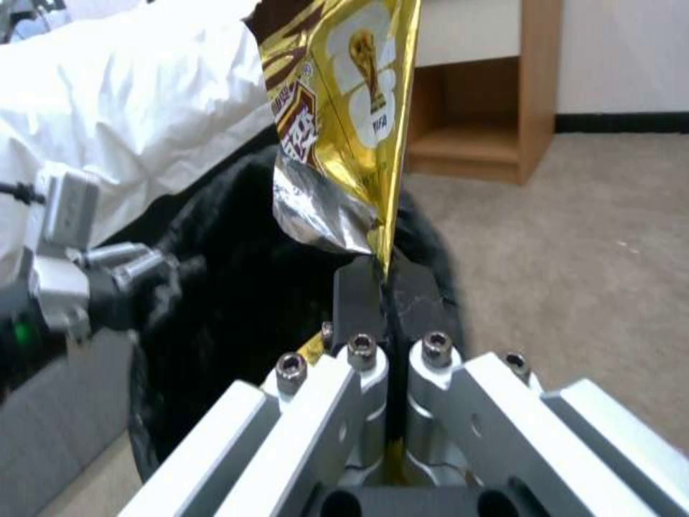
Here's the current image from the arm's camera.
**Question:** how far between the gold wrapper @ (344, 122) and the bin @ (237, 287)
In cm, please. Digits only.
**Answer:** 26.2

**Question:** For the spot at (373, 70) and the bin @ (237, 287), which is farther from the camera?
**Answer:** bin @ (237, 287)

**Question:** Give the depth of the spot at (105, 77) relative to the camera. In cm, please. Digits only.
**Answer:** 59.2

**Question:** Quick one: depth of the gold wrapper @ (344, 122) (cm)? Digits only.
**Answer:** 12.2

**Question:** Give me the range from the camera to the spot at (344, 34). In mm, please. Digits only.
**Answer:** 116

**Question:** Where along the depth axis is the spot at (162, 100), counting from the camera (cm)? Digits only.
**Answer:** 65.4

